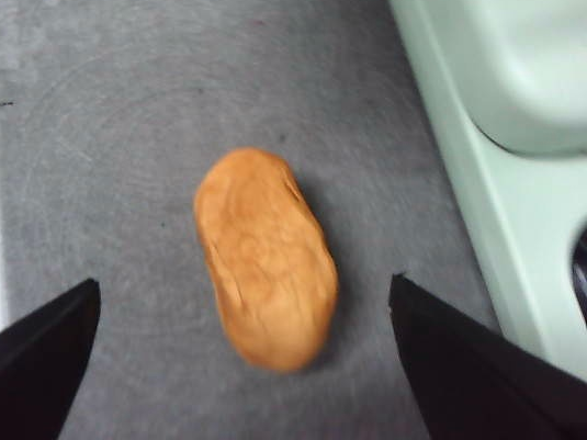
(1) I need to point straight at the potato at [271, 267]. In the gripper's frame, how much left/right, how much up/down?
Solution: right 10 mm / down 32 mm
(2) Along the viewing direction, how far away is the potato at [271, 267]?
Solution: 194 mm
